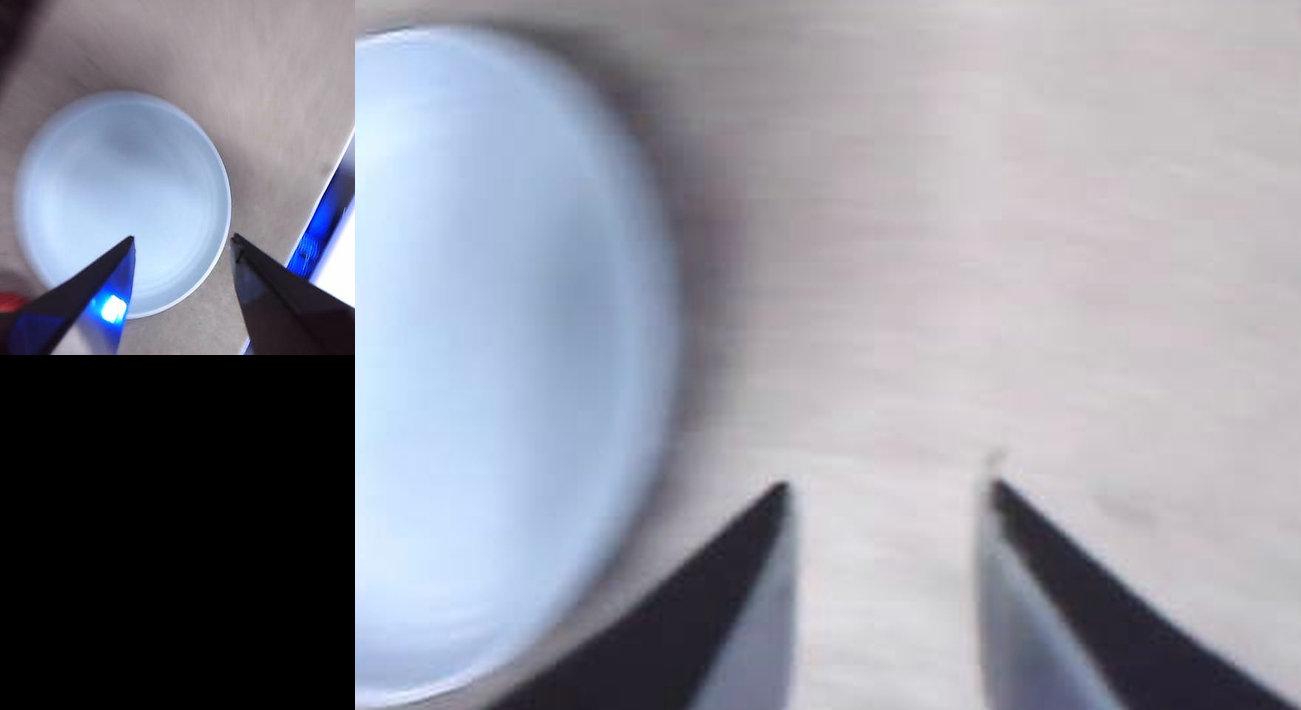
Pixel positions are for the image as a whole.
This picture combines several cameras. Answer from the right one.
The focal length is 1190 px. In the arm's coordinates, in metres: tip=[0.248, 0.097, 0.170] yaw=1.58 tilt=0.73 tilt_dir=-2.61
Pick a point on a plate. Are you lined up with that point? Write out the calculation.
Plate: at (412, 351)
Going straight down, the gripper lands at: (1169, 550)
Gap right in the image ≈ -0.236 m
Gap up in the image ≈ 0.061 m
Image right, in the arm's axes = (cos(yaw), sin(yaw)) = (cos(1.58), sin(1.58)) = (-0.009, 1.000)
Image up, in the arm's axes = (-sin(yaw), cos(yaw)) = (-1.000, -0.009)
Move = gap right * image right + gap up * image up = -0.236 * (-0.009, 1.000) + 0.061 * (-1.000, -0.009) = (-0.059, -0.237) m
New position = tip + move = (0.248, 0.097) + (-0.059, -0.237) = (0.189, -0.140) m
Length of the move = sqrt((-0.059)^2 + (-0.237)^2) = 0.244 m
Lined up (within 0.02 m)? 0.244 >= 0.02, so no
